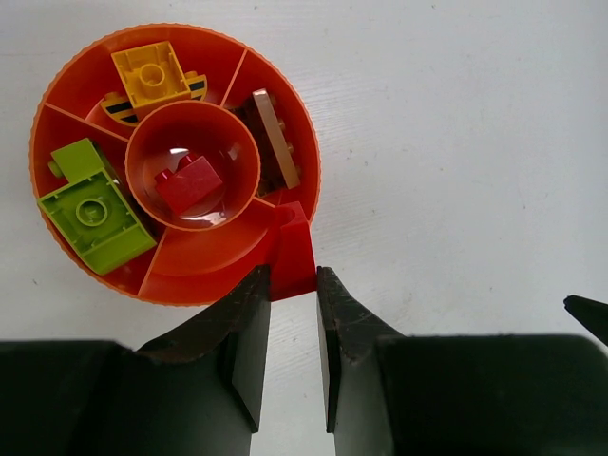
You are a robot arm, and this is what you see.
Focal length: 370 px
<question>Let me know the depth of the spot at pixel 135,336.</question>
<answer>about 28.5 cm</answer>
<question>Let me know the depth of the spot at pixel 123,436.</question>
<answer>about 4.1 cm</answer>
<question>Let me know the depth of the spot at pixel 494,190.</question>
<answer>about 39.9 cm</answer>
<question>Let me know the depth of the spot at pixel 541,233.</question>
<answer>about 43.1 cm</answer>
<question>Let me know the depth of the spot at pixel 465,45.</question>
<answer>about 37.0 cm</answer>
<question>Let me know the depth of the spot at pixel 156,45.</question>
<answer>about 20.0 cm</answer>
